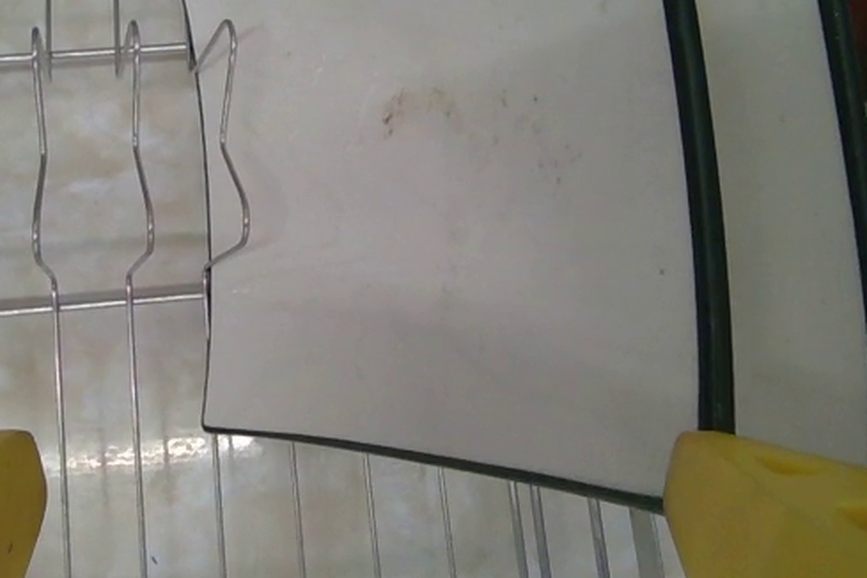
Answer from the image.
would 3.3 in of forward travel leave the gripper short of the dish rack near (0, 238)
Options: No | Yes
Yes
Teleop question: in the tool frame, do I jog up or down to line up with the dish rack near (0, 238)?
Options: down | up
down
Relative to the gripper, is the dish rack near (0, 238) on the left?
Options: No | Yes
Yes
